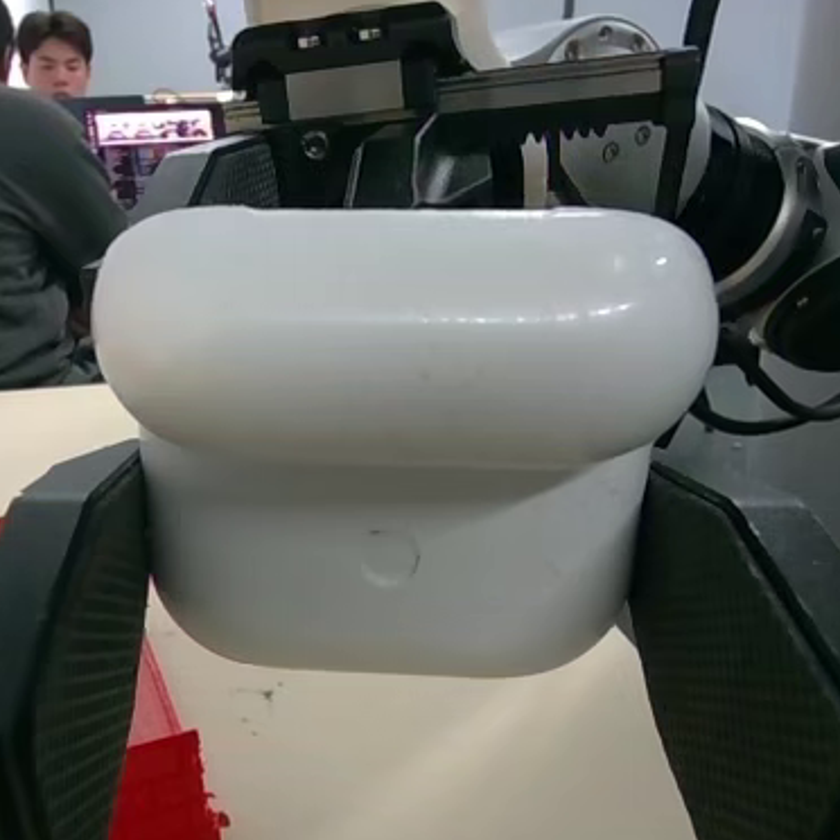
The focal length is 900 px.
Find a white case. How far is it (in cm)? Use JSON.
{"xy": [396, 434], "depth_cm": 7.7}
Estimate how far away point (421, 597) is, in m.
0.089
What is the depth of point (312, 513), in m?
0.088
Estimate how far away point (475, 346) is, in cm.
7.3
